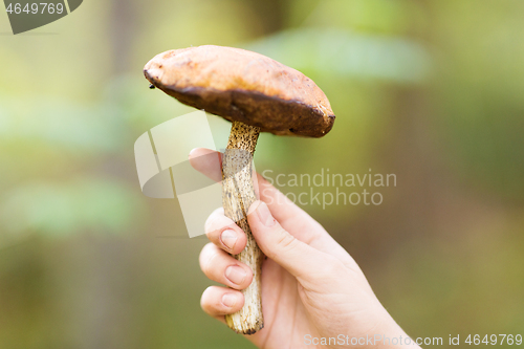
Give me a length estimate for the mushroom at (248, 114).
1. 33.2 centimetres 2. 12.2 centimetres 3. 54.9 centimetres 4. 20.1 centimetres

2

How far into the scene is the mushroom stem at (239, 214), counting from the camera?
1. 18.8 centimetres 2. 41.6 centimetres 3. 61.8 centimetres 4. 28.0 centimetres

1

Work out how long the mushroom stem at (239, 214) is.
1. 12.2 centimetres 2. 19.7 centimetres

1

